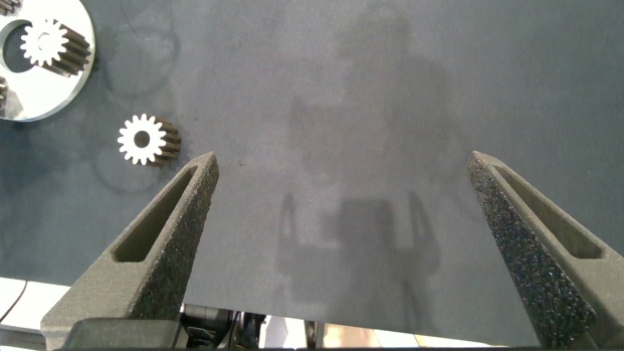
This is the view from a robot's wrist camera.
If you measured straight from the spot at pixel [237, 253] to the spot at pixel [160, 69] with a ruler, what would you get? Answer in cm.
approx. 18.0 centimetres
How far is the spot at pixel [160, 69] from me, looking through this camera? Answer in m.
approx. 0.296 metres
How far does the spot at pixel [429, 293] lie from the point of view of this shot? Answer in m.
approx. 0.258 metres
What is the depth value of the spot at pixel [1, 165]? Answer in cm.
approx. 30.8 centimetres
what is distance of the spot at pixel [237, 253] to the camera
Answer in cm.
approx. 27.7 centimetres
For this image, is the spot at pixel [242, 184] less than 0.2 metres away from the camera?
nope
